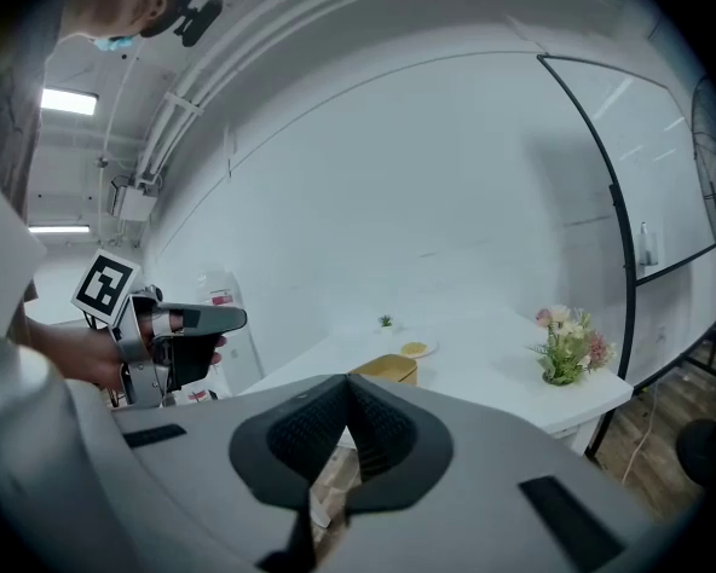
(1) how far away is the point at 375,129 from the point at 452,179
Give it in centimeters. Leave out the unit.
Solution: 48.1
(2) How far back from the lens is the point at 307,148 (centimeters)? Leave out the unit.
Solution: 92.9
(3) the camera and the point at 238,386 more than 200cm apart?
Solution: no
